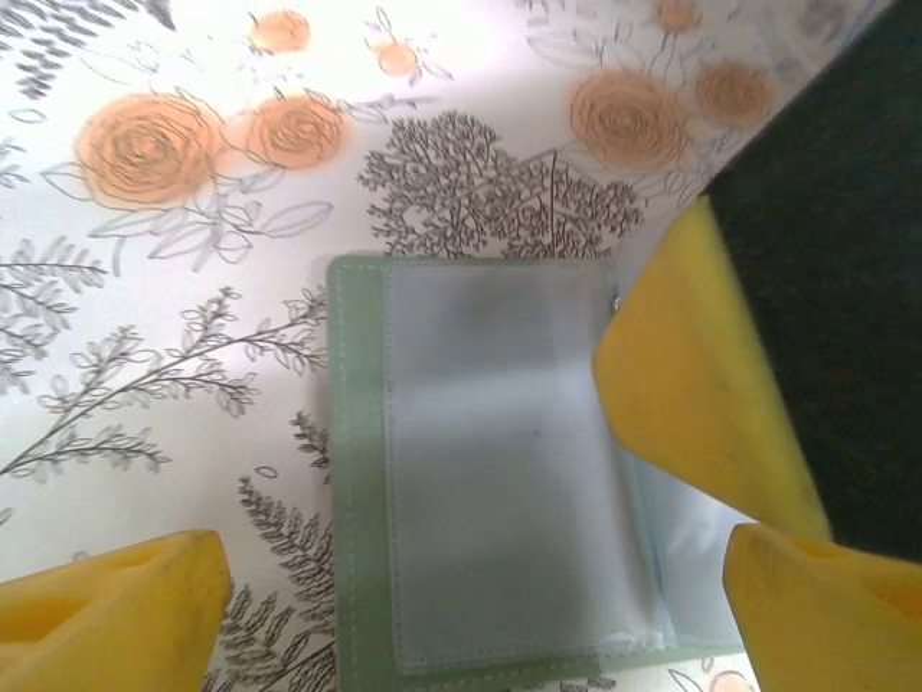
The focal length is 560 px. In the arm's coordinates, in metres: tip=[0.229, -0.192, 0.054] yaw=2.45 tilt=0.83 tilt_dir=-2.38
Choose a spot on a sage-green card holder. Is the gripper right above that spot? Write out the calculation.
Sage-green card holder: at (513, 554)
Going straight down, the gripper lands at: (454, 555)
Gap right in the image ≈ 0.014 m
Gap up in the image ≈ 0.001 m
Image right, in the arm's axes = (cos(yaw), sin(yaw)) = (cos(2.45), sin(2.45)) = (-0.770, 0.638)
Image up, in the arm's axes = (-sin(yaw), cos(yaw)) = (-0.638, -0.770)
Move = gap right · image right + gap up · image up = 0.014 · (-0.770, 0.638) + 0.001 · (-0.638, -0.770) = (-0.011, 0.008) m
Goal = tip + move = (0.229, -0.192) + (-0.011, 0.008) = (0.218, -0.184) m
Distance to move = √((-0.011)² + 0.008²) = 0.014 m
Lined up (within 0.02 m)? 0.014 < 0.02, so yes
